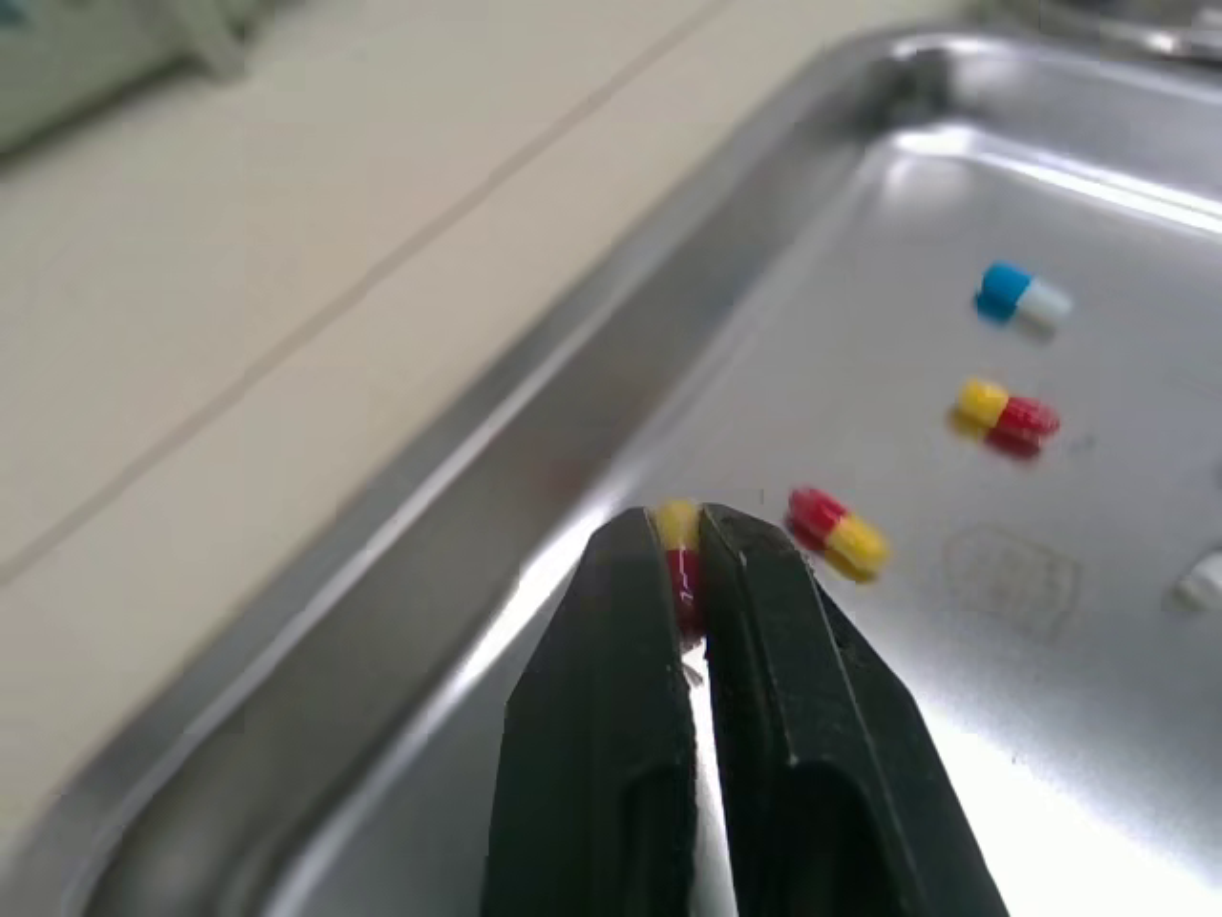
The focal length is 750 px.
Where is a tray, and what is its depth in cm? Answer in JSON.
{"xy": [778, 335], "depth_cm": 17.5}
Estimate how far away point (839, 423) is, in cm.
15.8
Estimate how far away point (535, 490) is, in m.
0.14
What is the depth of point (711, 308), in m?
0.17
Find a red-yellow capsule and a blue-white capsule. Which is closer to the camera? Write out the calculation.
Red-yellow capsule: pixel (837, 530), depth ≈ 13.7 cm
Blue-white capsule: pixel (1007, 295), depth ≈ 17.2 cm
Compare the depths: 13.7 < 17.2
Closer to the camera: red-yellow capsule
